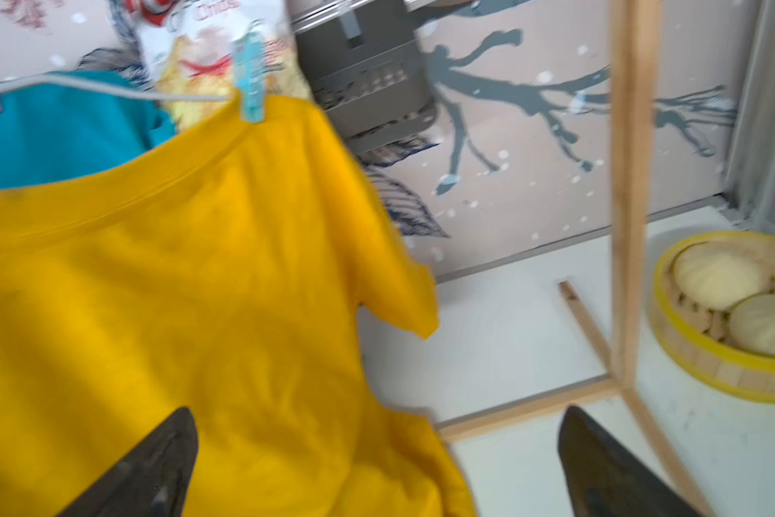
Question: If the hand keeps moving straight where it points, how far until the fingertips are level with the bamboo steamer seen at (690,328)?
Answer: About 236 mm

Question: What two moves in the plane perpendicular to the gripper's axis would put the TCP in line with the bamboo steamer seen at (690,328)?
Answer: 324 mm right / 186 mm down

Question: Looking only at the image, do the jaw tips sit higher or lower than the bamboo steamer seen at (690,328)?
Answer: Lower

